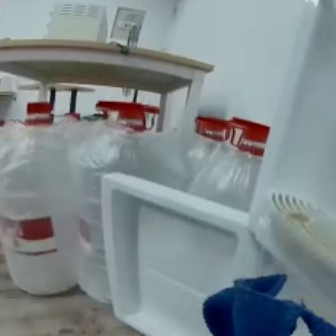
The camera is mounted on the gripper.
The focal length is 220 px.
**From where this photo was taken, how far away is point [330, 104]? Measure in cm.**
16.0 centimeters

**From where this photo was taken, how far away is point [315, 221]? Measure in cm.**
14.3 centimeters

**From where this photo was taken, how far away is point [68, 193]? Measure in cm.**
59.6 centimeters

